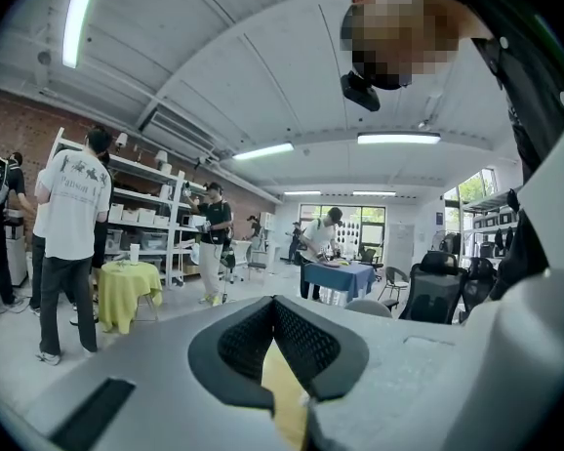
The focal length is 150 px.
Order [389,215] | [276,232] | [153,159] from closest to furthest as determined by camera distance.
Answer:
1. [153,159]
2. [389,215]
3. [276,232]

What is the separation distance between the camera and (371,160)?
2917 millimetres

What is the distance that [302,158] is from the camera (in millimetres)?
3351

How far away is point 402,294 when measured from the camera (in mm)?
3015

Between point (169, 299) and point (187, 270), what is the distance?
2.520 ft

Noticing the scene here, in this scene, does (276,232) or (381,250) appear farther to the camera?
(276,232)

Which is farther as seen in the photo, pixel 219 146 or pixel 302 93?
pixel 219 146

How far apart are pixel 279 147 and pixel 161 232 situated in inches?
100.23

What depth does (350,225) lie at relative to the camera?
5.634 m

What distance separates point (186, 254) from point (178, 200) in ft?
3.804

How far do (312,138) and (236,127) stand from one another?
1.412m

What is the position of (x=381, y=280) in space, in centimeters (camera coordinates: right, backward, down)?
(346.0, -450.0, 193.8)

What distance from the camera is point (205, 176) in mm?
3536

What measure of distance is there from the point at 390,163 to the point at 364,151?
2.735ft

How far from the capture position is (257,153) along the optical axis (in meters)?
2.584

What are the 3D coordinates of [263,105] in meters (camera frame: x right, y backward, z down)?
(-0.254, -1.817, -1.781)

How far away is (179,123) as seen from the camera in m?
1.867

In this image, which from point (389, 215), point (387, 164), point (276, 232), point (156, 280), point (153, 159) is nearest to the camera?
point (156, 280)

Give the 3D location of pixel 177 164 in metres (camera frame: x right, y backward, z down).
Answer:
(-2.398, -2.785, -1.395)

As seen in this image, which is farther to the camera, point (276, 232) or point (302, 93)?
point (276, 232)

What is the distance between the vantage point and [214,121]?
84.78 inches

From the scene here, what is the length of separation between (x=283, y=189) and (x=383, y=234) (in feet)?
13.896

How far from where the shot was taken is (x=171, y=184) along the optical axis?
243.6 centimetres
